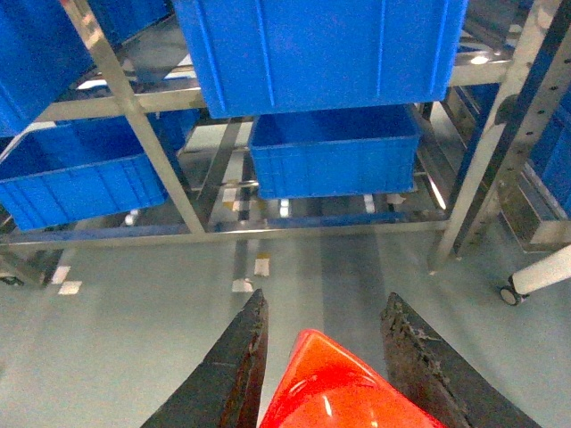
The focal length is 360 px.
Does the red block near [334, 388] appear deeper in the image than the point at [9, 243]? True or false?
false

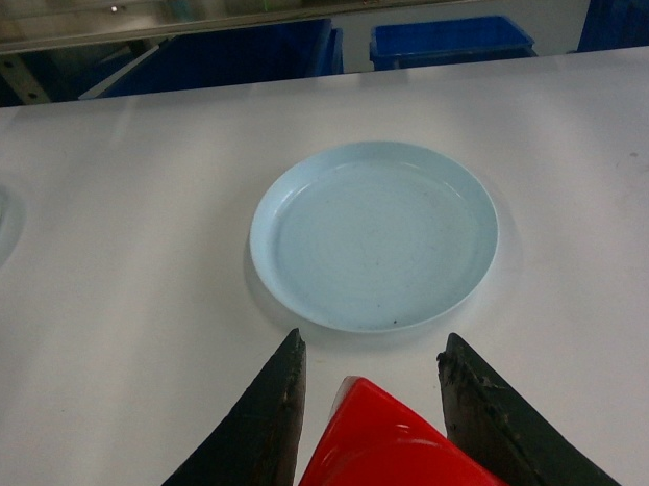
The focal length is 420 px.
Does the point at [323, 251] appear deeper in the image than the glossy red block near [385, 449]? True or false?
true

